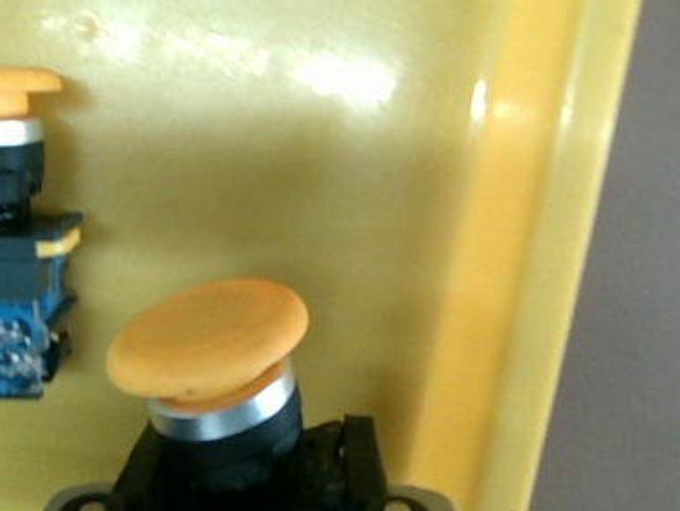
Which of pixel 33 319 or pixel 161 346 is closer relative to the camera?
pixel 161 346

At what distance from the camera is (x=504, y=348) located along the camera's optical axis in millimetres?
183

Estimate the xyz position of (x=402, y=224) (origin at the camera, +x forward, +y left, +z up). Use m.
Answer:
(0.194, -0.017, 0.009)

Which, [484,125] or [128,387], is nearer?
[128,387]

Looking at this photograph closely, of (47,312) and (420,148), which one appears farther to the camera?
(420,148)

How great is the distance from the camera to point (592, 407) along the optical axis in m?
0.21

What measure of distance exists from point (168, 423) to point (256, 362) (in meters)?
0.02

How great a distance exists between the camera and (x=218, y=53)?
0.587 feet

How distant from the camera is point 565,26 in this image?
171 millimetres

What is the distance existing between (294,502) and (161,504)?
0.088 feet

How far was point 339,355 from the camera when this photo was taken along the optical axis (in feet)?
0.65

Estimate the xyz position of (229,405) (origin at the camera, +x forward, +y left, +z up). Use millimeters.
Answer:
(131, 21, -28)

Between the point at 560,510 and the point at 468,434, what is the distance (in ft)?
0.16

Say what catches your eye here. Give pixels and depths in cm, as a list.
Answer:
- yellow-capped button [209,344]: 13.3 cm

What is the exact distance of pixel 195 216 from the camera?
0.19 metres

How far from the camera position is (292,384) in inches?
5.57

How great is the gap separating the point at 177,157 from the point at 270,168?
2.5 cm

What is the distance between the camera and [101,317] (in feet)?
0.62
